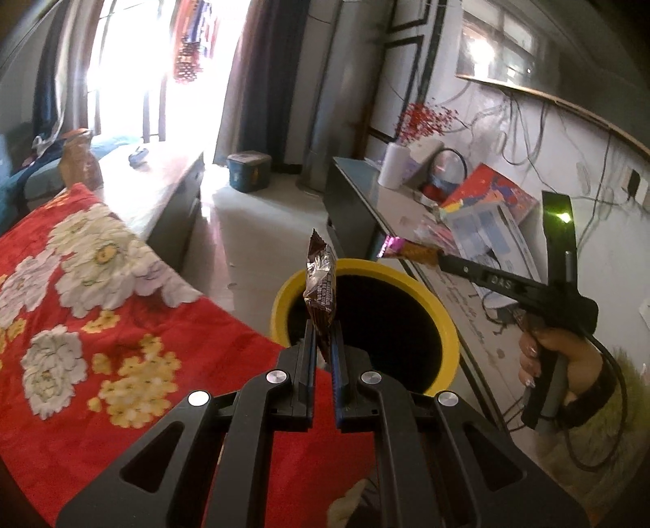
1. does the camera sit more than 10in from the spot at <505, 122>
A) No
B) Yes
B)
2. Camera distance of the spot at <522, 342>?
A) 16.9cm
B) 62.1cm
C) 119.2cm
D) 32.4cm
A)
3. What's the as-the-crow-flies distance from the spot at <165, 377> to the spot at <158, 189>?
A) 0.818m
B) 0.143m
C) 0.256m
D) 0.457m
A)
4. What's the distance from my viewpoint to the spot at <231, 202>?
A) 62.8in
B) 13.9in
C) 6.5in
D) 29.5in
A)
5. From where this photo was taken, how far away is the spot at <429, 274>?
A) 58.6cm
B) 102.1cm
A)
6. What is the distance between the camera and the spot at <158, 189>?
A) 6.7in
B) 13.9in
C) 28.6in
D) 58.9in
C)
